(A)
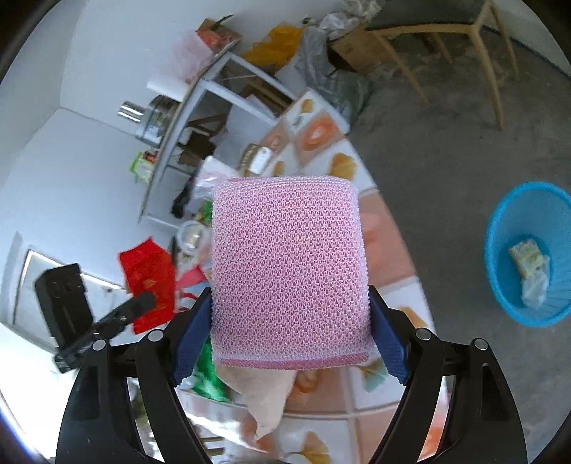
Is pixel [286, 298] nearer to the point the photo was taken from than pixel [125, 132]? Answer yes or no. yes
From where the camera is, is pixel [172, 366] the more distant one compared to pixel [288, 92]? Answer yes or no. no
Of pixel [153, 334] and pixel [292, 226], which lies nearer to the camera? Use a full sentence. Comparing how far pixel [153, 334] and pixel [292, 226] are from the camera, the nearer is pixel [153, 334].
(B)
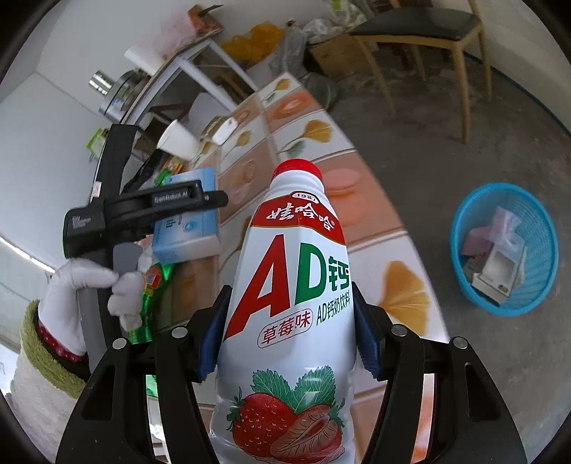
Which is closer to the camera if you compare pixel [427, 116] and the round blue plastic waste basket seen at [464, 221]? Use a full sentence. In the comparison between pixel [427, 116] and the round blue plastic waste basket seen at [464, 221], the closer to the camera is the round blue plastic waste basket seen at [464, 221].
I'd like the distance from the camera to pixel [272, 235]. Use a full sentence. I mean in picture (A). From the look of it, pixel [272, 235] is 0.10m from the camera.
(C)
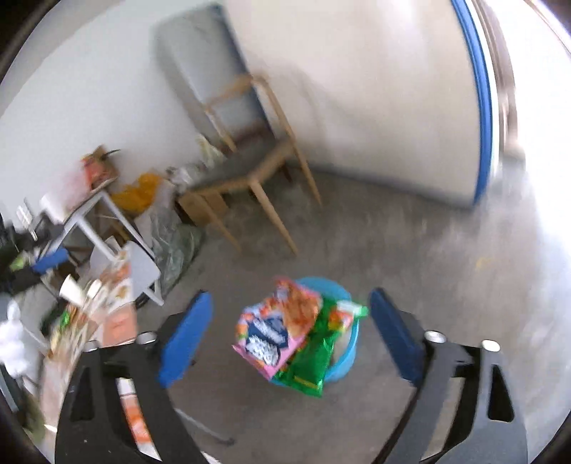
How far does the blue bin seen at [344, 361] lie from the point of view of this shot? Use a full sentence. The scene depth at the blue bin seen at [344, 361] is 0.35m.
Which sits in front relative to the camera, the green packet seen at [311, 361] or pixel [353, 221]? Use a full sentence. Looking at the green packet seen at [311, 361] and pixel [353, 221], what sits nearer the lens is the green packet seen at [311, 361].
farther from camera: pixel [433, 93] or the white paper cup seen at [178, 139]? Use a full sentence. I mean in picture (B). Looking at pixel [433, 93] and the white paper cup seen at [178, 139], the one further back is pixel [433, 93].
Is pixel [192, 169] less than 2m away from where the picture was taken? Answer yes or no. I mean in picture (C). yes
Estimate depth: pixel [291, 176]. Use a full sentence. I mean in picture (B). Pixel [291, 176] lies at roughly 0.14m from the camera.
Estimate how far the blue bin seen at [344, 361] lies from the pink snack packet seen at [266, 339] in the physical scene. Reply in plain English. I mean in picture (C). Straight-line distance, the pink snack packet seen at [266, 339] to the blue bin seen at [344, 361]: 0.16m.
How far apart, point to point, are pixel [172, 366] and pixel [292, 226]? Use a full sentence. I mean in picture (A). Between pixel [172, 366] and pixel [292, 226], the distance is 0.07m.
